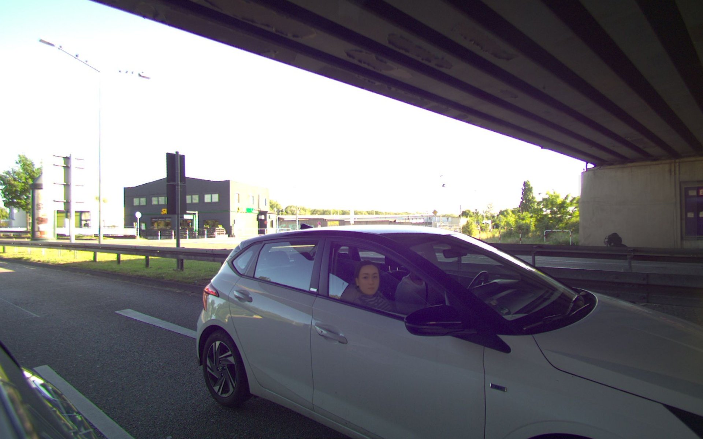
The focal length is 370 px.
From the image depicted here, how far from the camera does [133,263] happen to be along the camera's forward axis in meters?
13.8

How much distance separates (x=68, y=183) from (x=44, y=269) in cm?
947

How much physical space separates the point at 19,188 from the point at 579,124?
179 ft

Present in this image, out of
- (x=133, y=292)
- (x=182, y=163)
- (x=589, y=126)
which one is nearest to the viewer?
(x=133, y=292)

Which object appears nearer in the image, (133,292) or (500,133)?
(133,292)

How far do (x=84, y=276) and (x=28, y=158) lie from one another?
146 feet

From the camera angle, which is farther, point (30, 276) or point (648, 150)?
point (648, 150)

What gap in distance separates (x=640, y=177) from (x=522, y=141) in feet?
31.2

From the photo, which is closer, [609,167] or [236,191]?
[609,167]

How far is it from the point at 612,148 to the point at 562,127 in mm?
4121

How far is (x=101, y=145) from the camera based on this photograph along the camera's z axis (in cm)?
1937

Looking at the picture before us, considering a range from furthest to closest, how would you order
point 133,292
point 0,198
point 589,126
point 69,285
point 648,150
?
point 0,198, point 648,150, point 589,126, point 69,285, point 133,292

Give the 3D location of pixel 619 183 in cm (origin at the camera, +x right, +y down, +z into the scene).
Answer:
(1528, -192, 2044)

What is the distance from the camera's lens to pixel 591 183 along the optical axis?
21.3m

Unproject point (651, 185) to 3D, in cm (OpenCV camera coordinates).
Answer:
(1631, -169, 1947)

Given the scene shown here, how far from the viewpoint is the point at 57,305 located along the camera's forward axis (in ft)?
23.1

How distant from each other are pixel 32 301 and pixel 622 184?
83.9ft

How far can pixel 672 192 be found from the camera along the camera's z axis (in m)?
19.0

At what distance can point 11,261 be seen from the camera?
16.4 m

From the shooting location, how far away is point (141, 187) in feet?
171

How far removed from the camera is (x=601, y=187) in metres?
20.5

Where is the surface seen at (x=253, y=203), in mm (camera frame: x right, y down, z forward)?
(-13488, -2125, 53326)

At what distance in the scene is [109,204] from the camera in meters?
66.0
